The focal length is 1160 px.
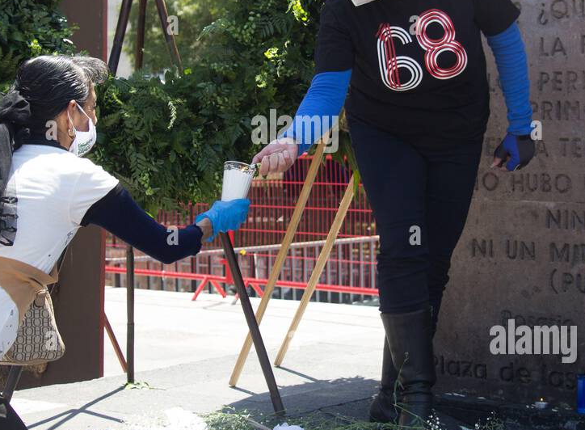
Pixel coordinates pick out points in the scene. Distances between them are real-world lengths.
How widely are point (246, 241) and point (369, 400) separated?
838 centimetres

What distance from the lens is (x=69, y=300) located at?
7676 millimetres

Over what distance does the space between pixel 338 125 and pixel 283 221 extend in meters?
7.70

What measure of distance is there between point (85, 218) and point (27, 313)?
38 cm

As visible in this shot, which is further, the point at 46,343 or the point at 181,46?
the point at 181,46

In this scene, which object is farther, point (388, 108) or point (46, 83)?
point (388, 108)

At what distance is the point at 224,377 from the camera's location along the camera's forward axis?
279 inches

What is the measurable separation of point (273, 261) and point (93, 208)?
33.9 feet

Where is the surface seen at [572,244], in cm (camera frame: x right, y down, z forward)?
(132, 14, 545)

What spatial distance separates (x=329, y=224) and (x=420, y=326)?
29.6 ft

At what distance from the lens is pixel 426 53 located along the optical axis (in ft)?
15.3

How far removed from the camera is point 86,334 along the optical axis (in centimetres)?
761

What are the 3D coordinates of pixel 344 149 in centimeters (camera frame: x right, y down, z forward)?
(28, -35, 628)

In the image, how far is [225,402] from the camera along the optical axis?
6.27 meters

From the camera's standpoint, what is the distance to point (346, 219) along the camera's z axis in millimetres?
13895

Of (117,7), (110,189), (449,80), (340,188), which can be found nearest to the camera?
(110,189)

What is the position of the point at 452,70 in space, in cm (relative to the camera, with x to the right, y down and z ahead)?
(65, -58, 466)

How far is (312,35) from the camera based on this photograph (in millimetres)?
5622

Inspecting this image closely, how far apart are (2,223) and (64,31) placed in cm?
259

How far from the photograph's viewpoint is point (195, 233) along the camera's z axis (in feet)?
12.4

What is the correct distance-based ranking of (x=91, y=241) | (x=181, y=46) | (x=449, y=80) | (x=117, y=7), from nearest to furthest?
(x=449, y=80) → (x=91, y=241) → (x=181, y=46) → (x=117, y=7)

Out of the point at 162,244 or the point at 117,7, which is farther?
the point at 117,7

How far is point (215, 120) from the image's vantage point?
5.62m
